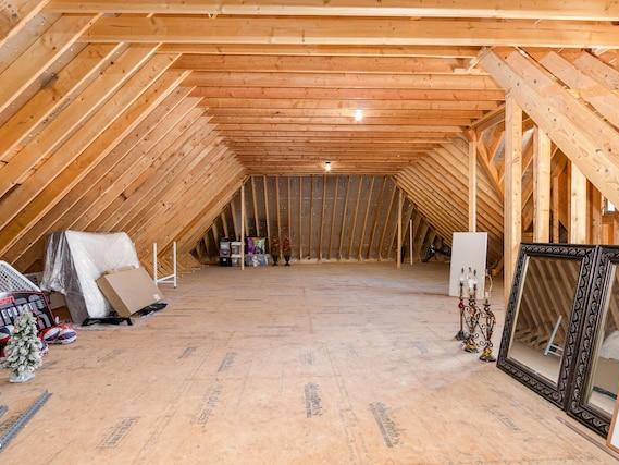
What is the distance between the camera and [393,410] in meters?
2.44

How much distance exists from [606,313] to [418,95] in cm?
364

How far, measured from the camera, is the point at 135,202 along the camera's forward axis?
247 inches

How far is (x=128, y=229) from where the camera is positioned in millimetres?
7182

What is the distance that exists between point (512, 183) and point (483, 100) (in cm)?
214

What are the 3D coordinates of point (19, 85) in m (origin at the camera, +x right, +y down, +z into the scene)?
(-1.93, -0.98, 2.75)

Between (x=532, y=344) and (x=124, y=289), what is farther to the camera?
(x=124, y=289)

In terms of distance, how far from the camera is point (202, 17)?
10.9 ft

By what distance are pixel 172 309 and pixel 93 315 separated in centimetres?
101

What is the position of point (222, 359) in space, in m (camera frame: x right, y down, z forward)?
(-0.72, 1.05, 3.39)

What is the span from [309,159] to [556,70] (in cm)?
586

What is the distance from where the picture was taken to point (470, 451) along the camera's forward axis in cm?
200

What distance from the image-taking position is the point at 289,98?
205 inches

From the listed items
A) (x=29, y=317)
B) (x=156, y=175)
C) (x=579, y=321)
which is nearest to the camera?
(x=579, y=321)

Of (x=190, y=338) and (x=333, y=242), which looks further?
(x=333, y=242)

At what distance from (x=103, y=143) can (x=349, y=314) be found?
11.1ft

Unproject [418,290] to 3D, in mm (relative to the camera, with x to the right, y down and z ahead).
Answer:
(1913, 1014, 7209)

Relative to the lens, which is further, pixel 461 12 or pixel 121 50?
pixel 121 50

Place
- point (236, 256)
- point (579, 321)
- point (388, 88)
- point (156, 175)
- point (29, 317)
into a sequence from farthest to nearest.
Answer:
point (236, 256) > point (156, 175) > point (388, 88) > point (29, 317) > point (579, 321)

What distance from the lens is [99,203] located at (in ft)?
17.5

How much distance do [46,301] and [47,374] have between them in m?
1.43

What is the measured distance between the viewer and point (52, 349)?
149 inches

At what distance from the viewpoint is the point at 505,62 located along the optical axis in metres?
3.68
